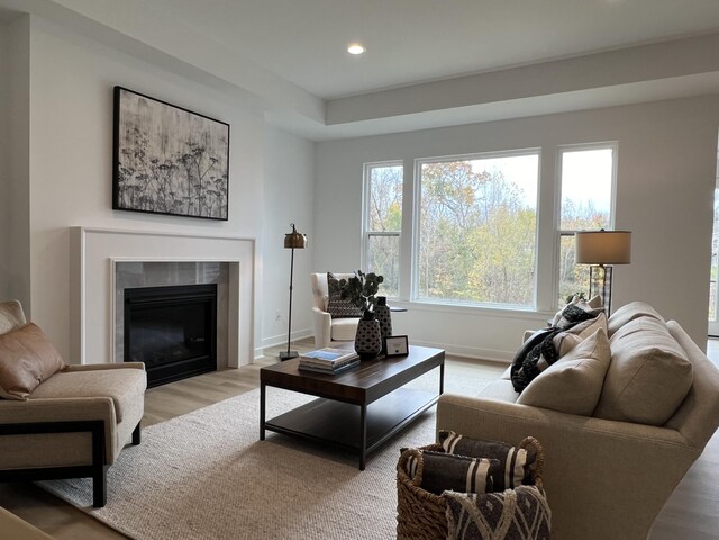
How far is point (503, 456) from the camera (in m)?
1.52
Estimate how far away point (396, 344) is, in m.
3.26
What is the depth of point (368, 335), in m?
3.19
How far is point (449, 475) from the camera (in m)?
1.50
